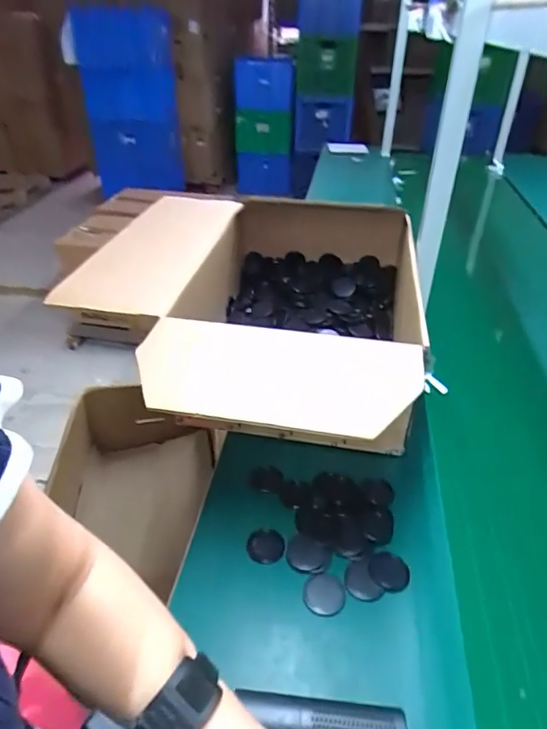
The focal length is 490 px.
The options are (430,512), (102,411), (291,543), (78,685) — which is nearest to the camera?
(78,685)

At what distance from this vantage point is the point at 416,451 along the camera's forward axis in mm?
781

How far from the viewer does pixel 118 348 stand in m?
2.329

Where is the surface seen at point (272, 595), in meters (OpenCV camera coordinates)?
(-0.001, 0.291, 0.614)

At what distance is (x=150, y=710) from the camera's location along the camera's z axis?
307 millimetres

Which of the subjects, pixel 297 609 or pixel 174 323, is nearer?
pixel 297 609

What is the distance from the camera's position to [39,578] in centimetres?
31.8

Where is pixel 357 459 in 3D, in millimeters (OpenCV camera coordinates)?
(135, 152, 785)

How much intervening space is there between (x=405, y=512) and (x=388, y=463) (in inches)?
3.05

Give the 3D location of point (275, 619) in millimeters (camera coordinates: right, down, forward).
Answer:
(2, 310, 593)

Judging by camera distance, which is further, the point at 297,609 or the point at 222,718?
the point at 297,609

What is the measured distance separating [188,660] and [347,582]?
32.5 cm

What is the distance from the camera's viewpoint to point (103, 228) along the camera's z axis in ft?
7.798

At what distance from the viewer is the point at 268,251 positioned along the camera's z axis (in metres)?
1.257

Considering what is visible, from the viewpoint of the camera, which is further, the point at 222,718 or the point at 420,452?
the point at 420,452

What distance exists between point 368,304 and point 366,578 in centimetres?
62.8

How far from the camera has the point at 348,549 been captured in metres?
0.649

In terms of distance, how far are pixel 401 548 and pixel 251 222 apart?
80.3 centimetres

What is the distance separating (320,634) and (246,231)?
0.917 m

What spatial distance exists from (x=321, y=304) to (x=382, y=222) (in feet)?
0.846

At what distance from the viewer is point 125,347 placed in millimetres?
2312

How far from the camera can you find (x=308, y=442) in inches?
31.52

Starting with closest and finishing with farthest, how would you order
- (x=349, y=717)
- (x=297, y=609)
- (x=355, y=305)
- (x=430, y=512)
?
1. (x=349, y=717)
2. (x=297, y=609)
3. (x=430, y=512)
4. (x=355, y=305)
